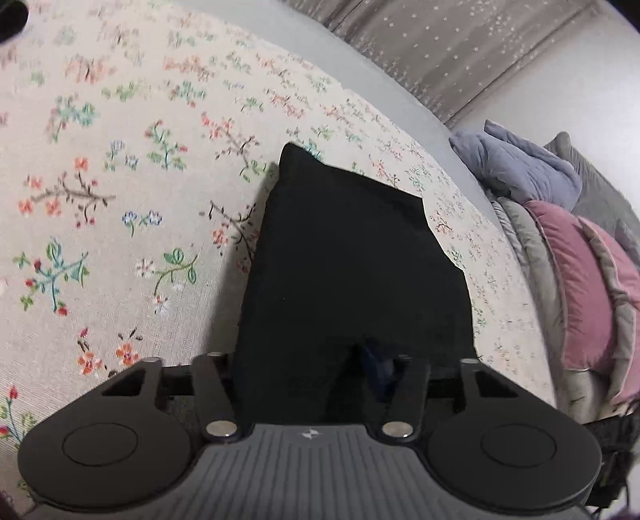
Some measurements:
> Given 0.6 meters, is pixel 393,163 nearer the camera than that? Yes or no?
Yes.
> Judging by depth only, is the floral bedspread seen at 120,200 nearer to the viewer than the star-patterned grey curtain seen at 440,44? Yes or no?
Yes.
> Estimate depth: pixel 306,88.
Close to 358 millimeters.
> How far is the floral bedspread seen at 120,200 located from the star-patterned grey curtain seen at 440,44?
~2504 millimeters
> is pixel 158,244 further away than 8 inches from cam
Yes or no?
No.
